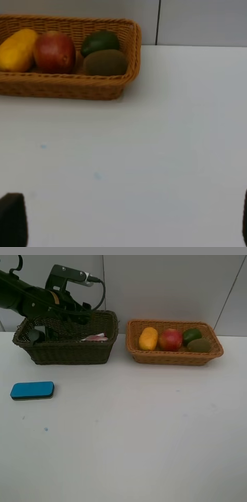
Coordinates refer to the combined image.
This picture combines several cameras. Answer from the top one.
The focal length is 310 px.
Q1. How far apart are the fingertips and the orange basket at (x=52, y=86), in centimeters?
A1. Looks like 42.6 cm.

